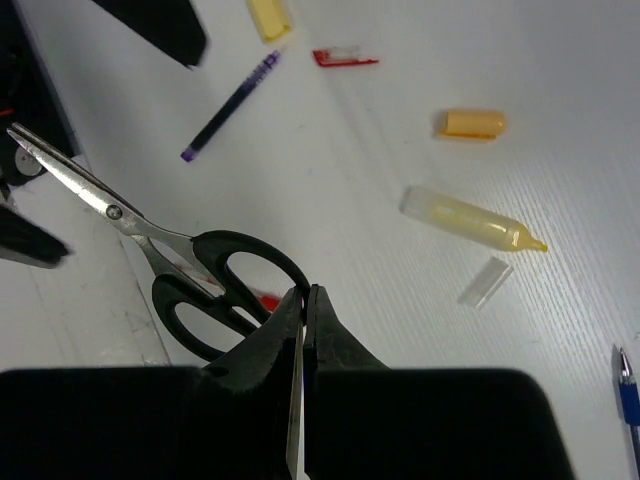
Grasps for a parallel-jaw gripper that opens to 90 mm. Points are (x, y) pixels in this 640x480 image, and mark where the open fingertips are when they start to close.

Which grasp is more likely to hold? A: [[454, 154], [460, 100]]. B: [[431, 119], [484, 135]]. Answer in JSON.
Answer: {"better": "A", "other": "finger_hits_object"}

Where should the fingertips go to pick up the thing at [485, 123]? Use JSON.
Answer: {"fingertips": [[470, 155], [473, 100]]}

